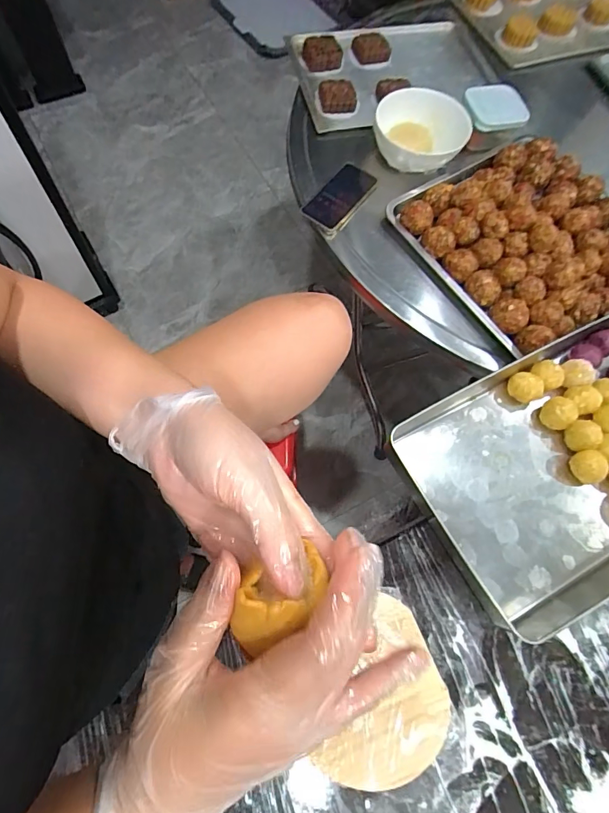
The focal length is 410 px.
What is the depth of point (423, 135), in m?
0.749
